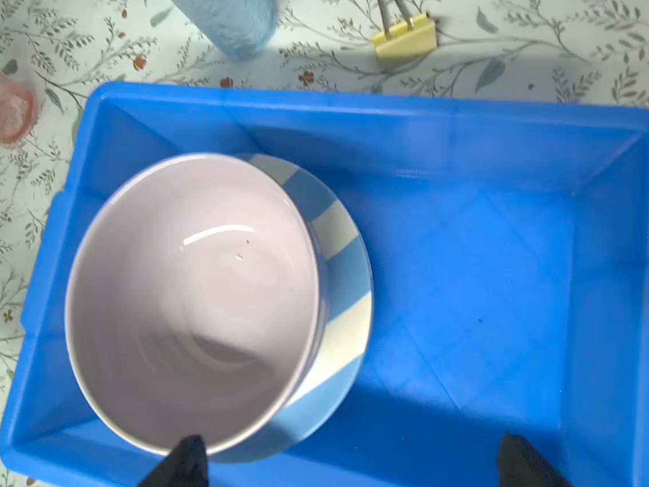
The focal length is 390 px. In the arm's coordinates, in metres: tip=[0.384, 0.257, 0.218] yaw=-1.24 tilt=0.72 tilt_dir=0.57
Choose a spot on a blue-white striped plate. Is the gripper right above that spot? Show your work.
Blue-white striped plate: at (343, 271)
Where the gripper would land: (408, 374)
Offset right in the picture ~ -0.038 m
Offset up in the picture ~ 0.068 m
Picture right, in the arm's axes = (cos(yaw), sin(yaw)) = (cos(-1.24), sin(-1.24)) = (0.325, -0.946)
Picture up, in the arm's axes = (-sin(yaw), cos(yaw)) = (0.946, 0.325)
Move = offset right * picture right + offset up * picture up = -0.038 * (0.325, -0.946) + 0.068 * (0.946, 0.325) = (0.052, 0.058) m
New position = tip + move = (0.384, 0.257) + (0.052, 0.058) = (0.436, 0.315) m
Length of the move = sqrt(0.052**2 + 0.058**2) = 0.078 m
Lined up (within 0.02 m)? 0.078 >= 0.02, so no
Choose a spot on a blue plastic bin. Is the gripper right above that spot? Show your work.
Blue plastic bin: at (497, 284)
Where the gripper would land: (408, 374)
Offset right in the picture ~ 0.068 m
Offset up in the picture ~ 0.060 m
Picture right, in the arm's axes = (cos(yaw), sin(yaw)) = (cos(-1.24), sin(-1.24)) = (0.325, -0.946)
Picture up, in the arm's axes = (-sin(yaw), cos(yaw)) = (0.946, 0.325)
Move = offset right * picture right + offset up * picture up = 0.068 * (0.325, -0.946) + 0.060 * (0.946, 0.325) = (0.079, -0.045) m
New position = tip + move = (0.384, 0.257) + (0.079, -0.045) = (0.463, 0.212) m
Length of the move = sqrt(0.079**2 + (-0.045)**2) = 0.091 m
Lined up (within 0.02 m)? 0.091 >= 0.02, so no
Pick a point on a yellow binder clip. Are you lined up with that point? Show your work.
Yellow binder clip: at (405, 41)
Where the gripper would land: (408, 374)
Offset right in the picture ~ 0.010 m
Offset up in the picture ~ 0.246 m
Picture right, in the arm's axes = (cos(yaw), sin(yaw)) = (cos(-1.24), sin(-1.24)) = (0.325, -0.946)
Picture up, in the arm's axes = (-sin(yaw), cos(yaw)) = (0.946, 0.325)
Move = offset right * picture right + offset up * picture up = 0.010 * (0.325, -0.946) + 0.246 * (0.946, 0.325) = (0.236, 0.070) m
New position = tip + move = (0.384, 0.257) + (0.236, 0.070) = (0.620, 0.327) m
Length of the move = sqrt(0.236**2 + 0.070**2) = 0.246 m
Lined up (within 0.02 m)? 0.246 >= 0.02, so no
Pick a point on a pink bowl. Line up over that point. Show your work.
Pink bowl: at (194, 295)
Where the gripper would land: (408, 374)
Offset right in the picture ~ -0.142 m
Offset up in the picture ~ 0.053 m
Picture right, in the arm's axes = (cos(yaw), sin(yaw)) = (cos(-1.24), sin(-1.24)) = (0.325, -0.946)
Picture up, in the arm's axes = (-sin(yaw), cos(yaw)) = (0.946, 0.325)
Move = offset right * picture right + offset up * picture up = -0.142 * (0.325, -0.946) + 0.053 * (0.946, 0.325) = (0.004, 0.152) m
New position = tip + move = (0.384, 0.257) + (0.004, 0.152) = (0.388, 0.409) m
Length of the move = sqrt(0.004**2 + 0.152**2) = 0.152 m
Lined up to begin with (within 0.02 m)? 0.152 >= 0.02, so no
